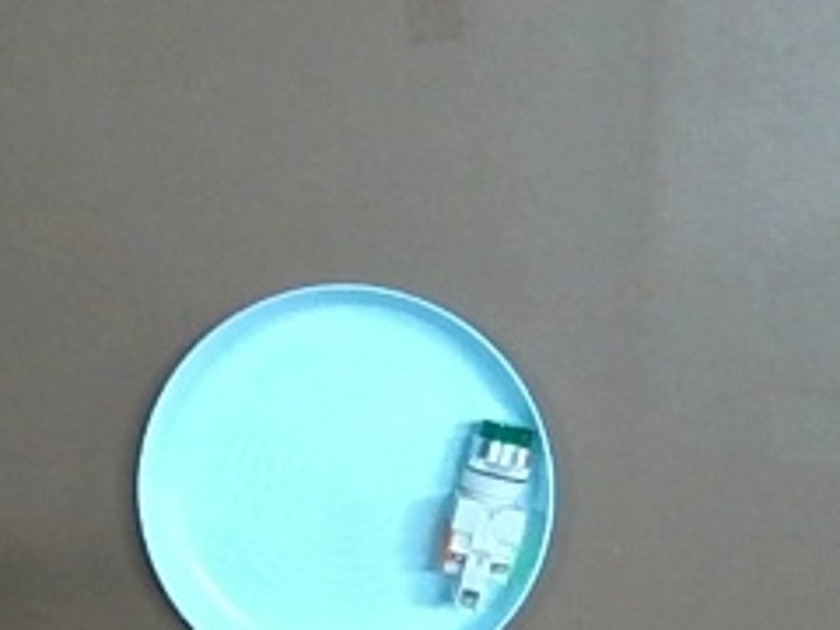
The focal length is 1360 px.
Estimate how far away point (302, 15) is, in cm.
58.5
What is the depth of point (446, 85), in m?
0.588
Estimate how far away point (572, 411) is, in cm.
61.0
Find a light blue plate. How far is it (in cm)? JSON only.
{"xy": [313, 421], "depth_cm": 61.2}
